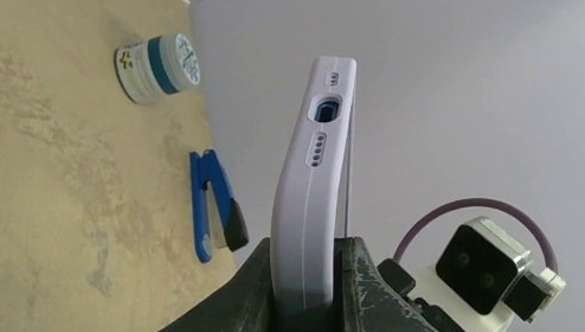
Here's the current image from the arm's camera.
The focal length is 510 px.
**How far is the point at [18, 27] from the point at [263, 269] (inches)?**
15.2 inches

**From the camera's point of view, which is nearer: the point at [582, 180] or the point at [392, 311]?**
the point at [392, 311]

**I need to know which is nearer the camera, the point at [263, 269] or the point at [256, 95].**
the point at [263, 269]

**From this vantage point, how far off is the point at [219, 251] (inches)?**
28.3 inches

